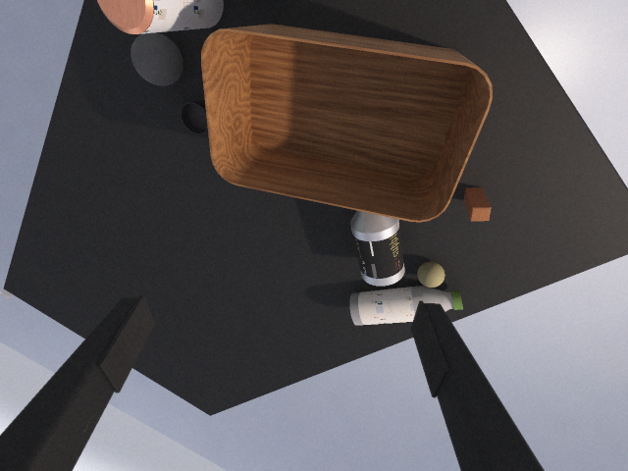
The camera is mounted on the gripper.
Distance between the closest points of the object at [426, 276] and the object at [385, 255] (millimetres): 24
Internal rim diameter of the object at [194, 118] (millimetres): 40
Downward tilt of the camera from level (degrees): 52
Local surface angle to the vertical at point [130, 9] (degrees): 90
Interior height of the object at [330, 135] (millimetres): 112
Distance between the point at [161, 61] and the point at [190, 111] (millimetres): 81
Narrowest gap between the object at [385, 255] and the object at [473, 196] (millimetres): 85
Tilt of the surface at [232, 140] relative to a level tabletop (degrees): 90
